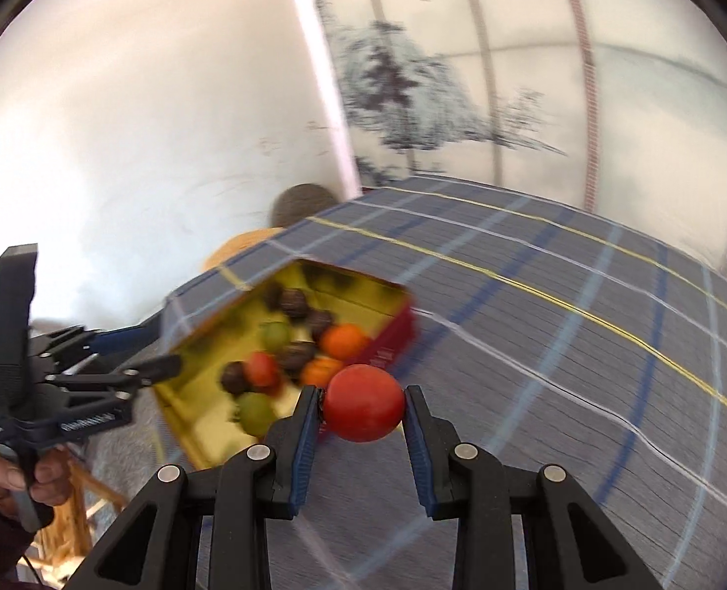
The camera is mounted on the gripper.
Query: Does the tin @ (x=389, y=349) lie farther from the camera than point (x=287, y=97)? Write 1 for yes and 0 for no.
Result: 0
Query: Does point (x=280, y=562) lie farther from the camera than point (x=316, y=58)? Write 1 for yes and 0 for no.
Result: 0
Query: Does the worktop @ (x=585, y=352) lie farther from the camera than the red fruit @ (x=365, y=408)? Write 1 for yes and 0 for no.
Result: 1
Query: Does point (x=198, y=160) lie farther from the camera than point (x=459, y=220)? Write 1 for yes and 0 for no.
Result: 1
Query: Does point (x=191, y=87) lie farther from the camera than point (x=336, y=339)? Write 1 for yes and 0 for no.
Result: 1
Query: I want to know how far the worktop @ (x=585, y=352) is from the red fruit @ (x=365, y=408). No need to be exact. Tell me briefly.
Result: Best guess: 25 cm.
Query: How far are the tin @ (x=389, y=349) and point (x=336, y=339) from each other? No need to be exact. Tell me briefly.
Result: 5 cm
